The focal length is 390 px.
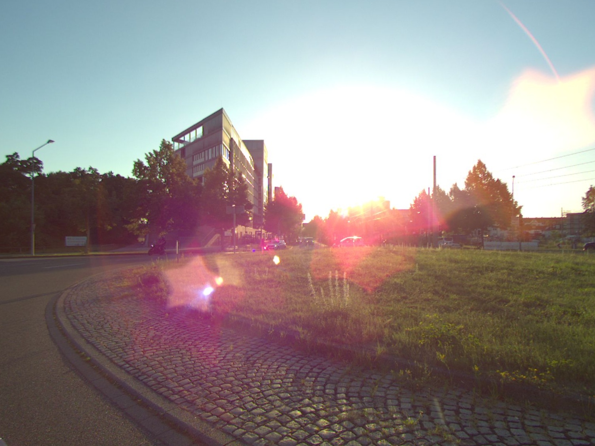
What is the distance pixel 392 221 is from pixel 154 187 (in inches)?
1986

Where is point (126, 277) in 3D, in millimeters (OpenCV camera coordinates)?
(-5868, 1799, 13300)

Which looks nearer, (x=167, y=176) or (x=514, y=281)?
(x=514, y=281)

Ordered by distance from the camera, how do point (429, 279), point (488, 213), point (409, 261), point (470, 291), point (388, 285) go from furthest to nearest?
1. point (488, 213)
2. point (409, 261)
3. point (429, 279)
4. point (388, 285)
5. point (470, 291)

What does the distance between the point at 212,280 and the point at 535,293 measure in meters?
7.35

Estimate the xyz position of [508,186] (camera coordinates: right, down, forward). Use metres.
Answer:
(35.68, -6.03, 67.99)

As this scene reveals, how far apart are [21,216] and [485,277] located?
55830 mm

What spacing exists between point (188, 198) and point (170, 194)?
2.51 m

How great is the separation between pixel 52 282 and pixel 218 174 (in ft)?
134

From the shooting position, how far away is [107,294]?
9.26 metres

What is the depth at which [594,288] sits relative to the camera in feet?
26.8

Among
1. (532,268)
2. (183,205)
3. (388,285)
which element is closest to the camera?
(388,285)

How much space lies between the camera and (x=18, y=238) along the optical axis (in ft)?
158

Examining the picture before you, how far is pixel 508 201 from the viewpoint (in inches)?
2666

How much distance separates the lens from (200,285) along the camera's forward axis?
29.7ft

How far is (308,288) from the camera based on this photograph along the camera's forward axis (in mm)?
8776

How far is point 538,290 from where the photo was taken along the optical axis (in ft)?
26.5

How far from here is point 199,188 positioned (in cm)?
5134

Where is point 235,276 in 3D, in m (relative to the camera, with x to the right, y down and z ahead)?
(-1.83, 1.54, 11.63)

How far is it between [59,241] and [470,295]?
70.4m

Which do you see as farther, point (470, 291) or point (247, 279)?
point (247, 279)

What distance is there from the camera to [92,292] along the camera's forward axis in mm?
9757

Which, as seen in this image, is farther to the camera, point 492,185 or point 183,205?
point 492,185
